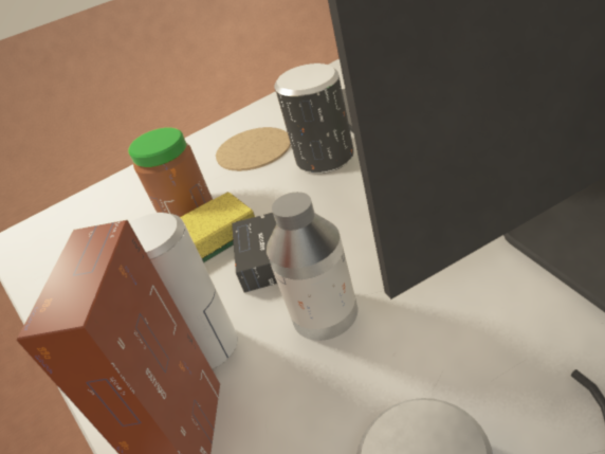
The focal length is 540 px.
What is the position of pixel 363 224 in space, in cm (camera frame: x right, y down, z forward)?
(6.4, -0.2, 56.2)

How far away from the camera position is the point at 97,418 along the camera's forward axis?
1.067 ft

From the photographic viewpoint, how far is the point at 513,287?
1.478 ft

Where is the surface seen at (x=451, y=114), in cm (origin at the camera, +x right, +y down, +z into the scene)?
(8.2, -6.2, 29.2)

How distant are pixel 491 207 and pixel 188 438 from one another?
0.827 feet

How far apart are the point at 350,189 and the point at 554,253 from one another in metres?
0.240

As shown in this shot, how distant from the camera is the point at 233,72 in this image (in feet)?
9.043

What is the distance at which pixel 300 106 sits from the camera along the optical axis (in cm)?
59.5

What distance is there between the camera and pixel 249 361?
1.510 feet

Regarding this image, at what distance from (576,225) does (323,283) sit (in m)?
0.247

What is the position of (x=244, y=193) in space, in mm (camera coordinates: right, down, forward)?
(-67, -41, 659)

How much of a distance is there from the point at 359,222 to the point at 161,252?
0.791 ft

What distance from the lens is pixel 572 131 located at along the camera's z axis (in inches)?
13.64

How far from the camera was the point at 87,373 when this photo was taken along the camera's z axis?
299 millimetres

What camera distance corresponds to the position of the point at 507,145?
12.77 inches

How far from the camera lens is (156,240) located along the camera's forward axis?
0.389 meters

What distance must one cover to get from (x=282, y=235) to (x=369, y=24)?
19.6cm
